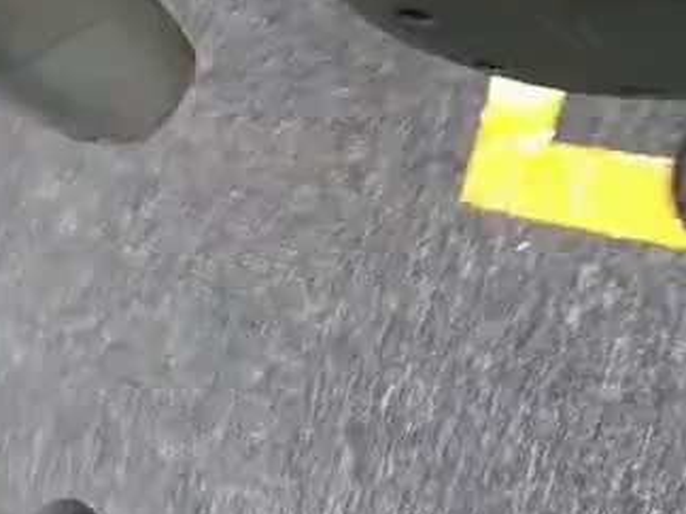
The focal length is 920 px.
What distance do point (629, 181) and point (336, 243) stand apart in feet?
0.830

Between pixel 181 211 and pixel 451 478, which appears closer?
pixel 451 478

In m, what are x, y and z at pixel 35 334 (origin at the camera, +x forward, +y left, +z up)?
(1.067, 0.373, -0.093)

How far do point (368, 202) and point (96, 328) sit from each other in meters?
0.368

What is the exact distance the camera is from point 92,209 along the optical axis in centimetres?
104.1

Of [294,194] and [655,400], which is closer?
[655,400]

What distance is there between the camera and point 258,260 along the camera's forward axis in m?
0.888

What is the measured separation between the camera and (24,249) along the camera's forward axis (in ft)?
3.628

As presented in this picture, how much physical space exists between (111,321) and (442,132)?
0.427m

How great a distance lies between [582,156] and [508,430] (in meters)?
0.213

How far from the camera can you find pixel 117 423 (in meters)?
0.965

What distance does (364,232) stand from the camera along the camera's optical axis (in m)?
0.824

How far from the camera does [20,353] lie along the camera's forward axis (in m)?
1.081

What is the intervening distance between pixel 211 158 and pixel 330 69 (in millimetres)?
158

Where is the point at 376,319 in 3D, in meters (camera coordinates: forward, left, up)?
(0.802, -0.026, -0.055)

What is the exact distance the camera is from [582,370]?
698 mm

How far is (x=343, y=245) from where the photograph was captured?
836mm

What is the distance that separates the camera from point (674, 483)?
2.142 feet

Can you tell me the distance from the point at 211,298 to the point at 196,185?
0.123 m

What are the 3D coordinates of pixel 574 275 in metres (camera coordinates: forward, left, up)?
(0.714, -0.166, -0.015)

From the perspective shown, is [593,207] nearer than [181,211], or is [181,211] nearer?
[593,207]
